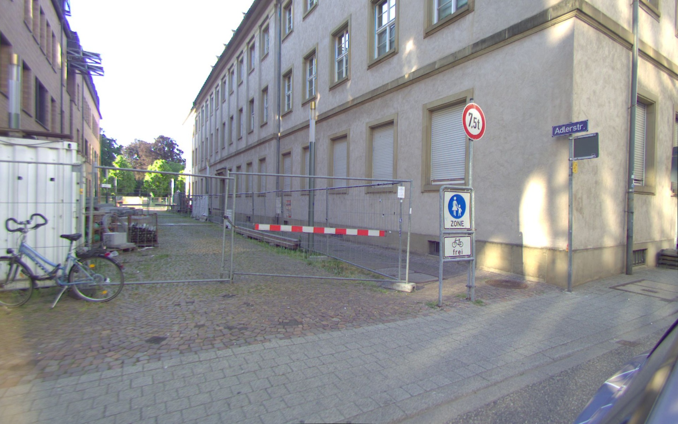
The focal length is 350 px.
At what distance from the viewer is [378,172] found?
1204 cm

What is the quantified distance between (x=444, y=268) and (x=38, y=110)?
20.8 metres

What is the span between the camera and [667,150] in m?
9.10

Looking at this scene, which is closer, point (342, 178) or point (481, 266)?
point (481, 266)

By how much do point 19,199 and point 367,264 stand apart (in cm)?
678

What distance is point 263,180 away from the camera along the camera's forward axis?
21.7m

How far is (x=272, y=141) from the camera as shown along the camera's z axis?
19846 mm

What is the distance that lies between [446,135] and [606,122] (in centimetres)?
344

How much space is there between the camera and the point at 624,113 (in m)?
7.63

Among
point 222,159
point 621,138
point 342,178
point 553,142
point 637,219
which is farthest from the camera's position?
point 222,159

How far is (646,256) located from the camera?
8.71 metres

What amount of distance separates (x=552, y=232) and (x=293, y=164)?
13.2 metres

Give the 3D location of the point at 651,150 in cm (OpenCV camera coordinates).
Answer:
(796, -138, 880)

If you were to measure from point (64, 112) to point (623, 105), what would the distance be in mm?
30491

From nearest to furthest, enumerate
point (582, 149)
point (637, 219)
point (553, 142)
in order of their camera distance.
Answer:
point (582, 149)
point (553, 142)
point (637, 219)

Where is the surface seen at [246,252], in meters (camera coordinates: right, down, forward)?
(-2.53, 1.23, 10.12)

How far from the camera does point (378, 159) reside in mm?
12046

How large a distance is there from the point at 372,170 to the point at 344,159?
2.05 meters

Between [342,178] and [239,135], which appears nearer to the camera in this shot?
[342,178]

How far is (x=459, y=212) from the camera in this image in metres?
5.53

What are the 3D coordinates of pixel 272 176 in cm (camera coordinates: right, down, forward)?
(-353, -171, 1990)

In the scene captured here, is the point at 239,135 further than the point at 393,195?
Yes

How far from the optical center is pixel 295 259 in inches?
361
